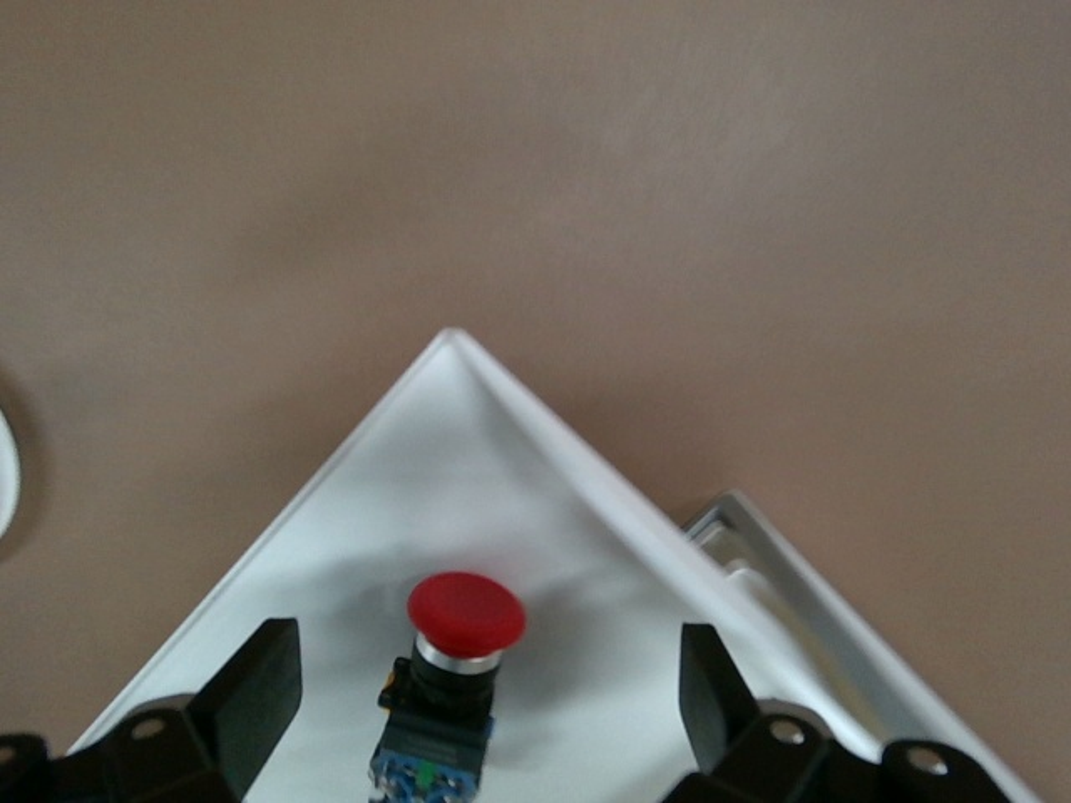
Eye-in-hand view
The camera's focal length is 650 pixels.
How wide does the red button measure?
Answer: 3.6cm
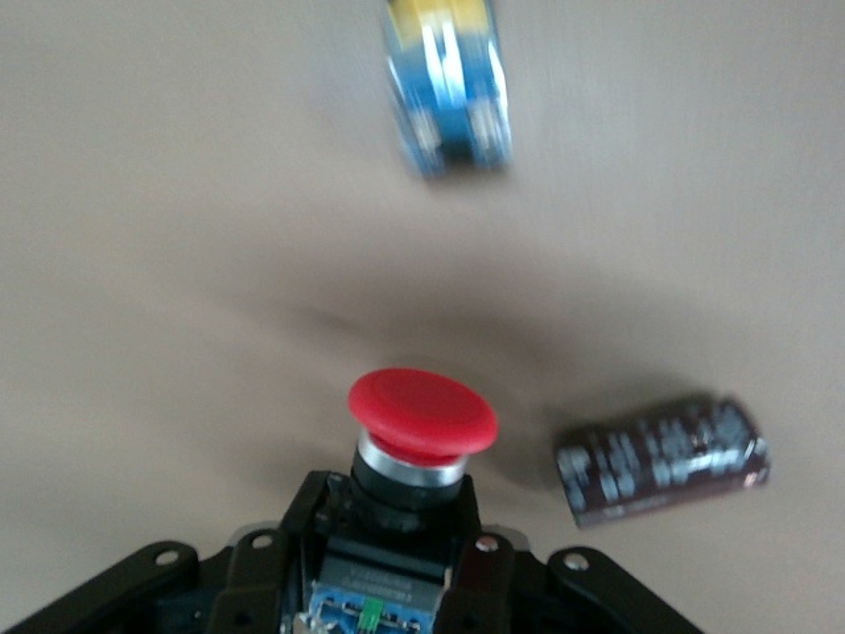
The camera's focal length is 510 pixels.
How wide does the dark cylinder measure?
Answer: 3.2cm
